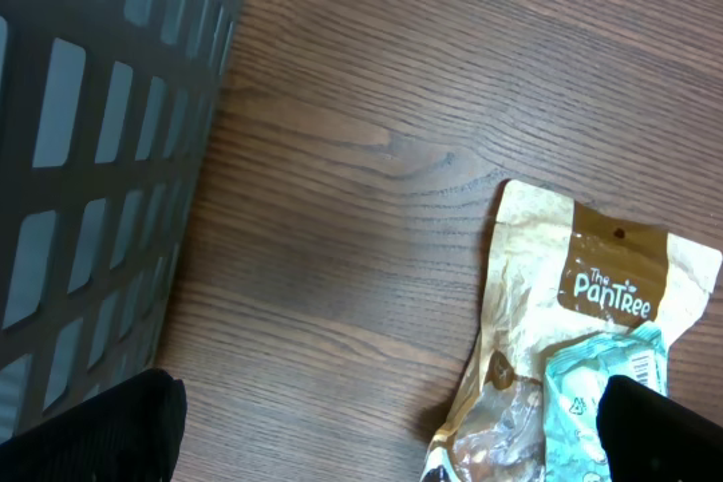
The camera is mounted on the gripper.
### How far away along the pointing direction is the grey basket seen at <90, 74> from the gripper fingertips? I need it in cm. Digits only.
4.7

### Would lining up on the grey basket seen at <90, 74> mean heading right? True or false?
false

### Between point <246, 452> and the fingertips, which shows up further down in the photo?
point <246, 452>

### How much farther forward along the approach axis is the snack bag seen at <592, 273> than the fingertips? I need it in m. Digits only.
0.146

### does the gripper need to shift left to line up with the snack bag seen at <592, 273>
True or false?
false

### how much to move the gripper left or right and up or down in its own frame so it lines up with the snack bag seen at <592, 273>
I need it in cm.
12.0 to the right and 5.4 down

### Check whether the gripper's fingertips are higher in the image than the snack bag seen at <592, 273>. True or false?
false

